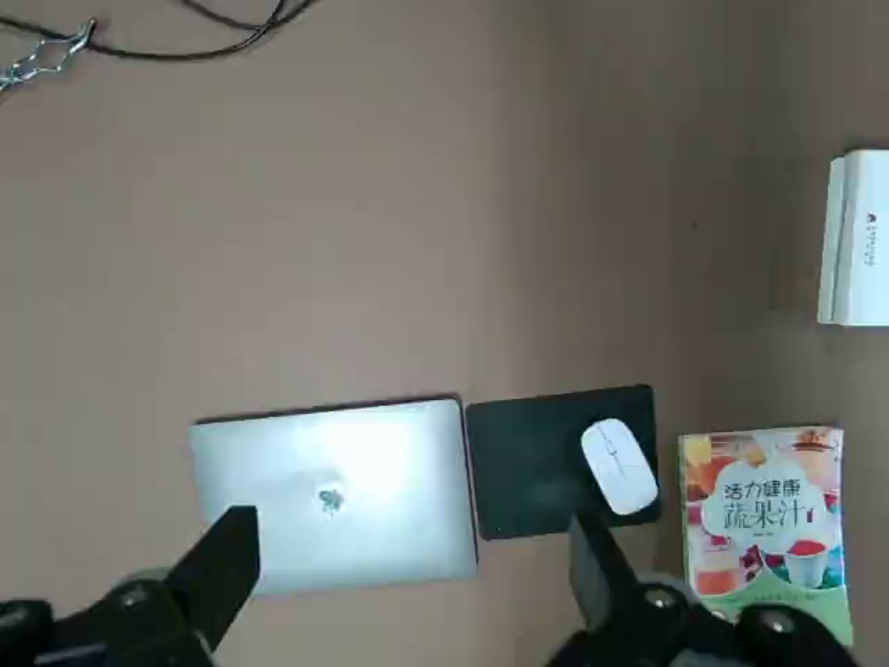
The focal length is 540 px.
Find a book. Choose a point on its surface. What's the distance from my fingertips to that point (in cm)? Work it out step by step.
Where the fingertips would meet: pixel (418, 516), depth ≈ 15.6 cm
Book: pixel (761, 517), depth ≈ 60.1 cm
Forward = object depth - fingertip depth = 60.1 - 15.6 = 44.5 cm
Right of the fingertips ≈ 36.2 cm
Down from the fingertips ≈ 14.8 cm
Distance = sqrt(forward^2 + right^2 + down^2) = sqrt(44.5^2 + 36.2^2 + 14.8^2) = 59.2 cm
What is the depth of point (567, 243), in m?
0.57
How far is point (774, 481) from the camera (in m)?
0.60
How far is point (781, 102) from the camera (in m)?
0.55
